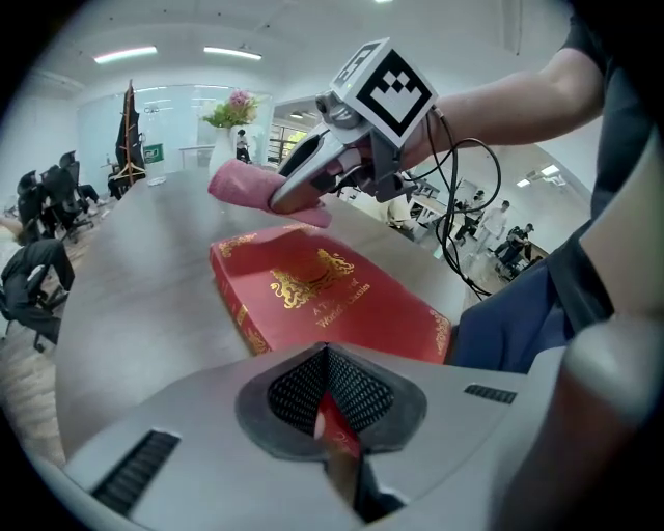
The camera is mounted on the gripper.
Query: distance from camera to the spot at (391,351), in millimetres? Answer in JSON.
Result: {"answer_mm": 125}
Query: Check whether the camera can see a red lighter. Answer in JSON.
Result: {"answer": false}
